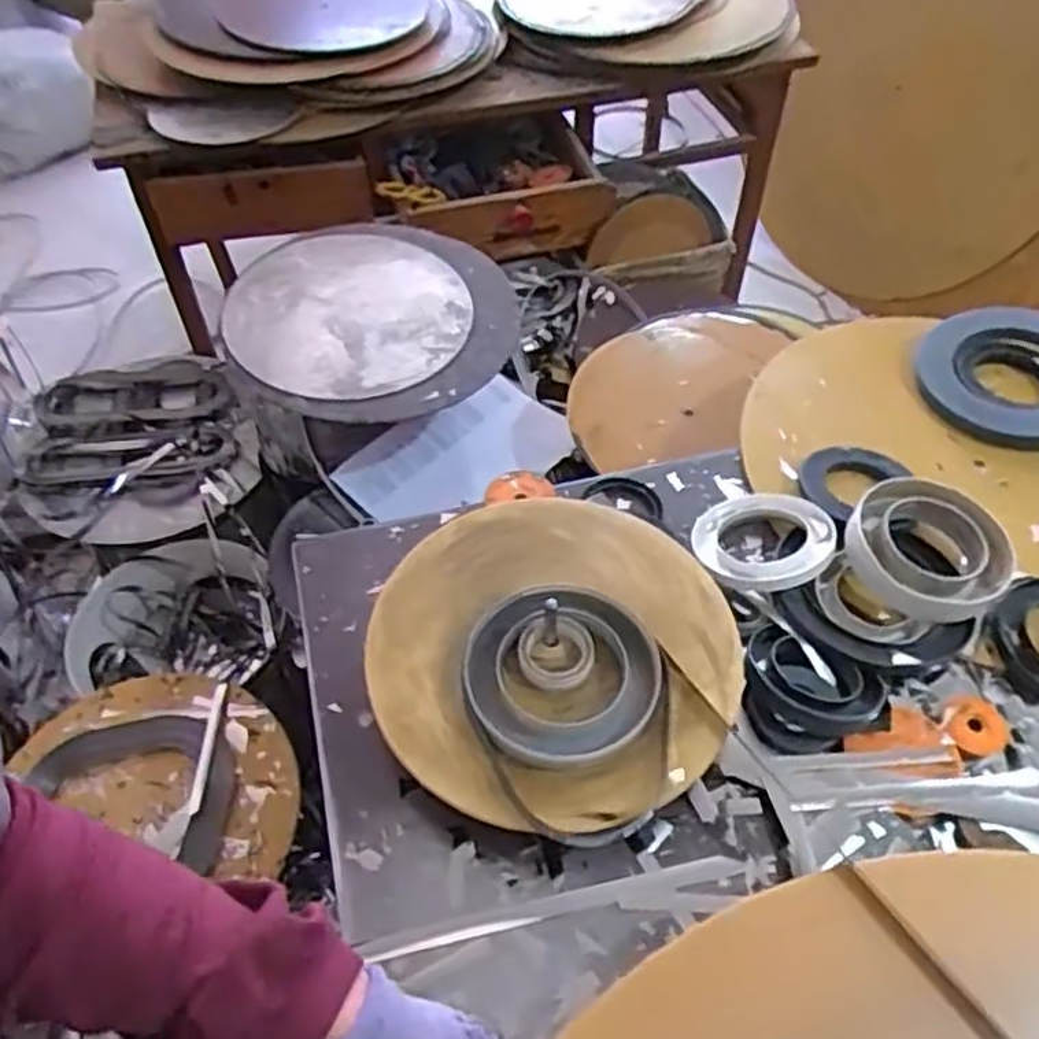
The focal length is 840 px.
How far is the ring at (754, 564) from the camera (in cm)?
75.5
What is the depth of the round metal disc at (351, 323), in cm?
105.3
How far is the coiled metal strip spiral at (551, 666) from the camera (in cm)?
63.7
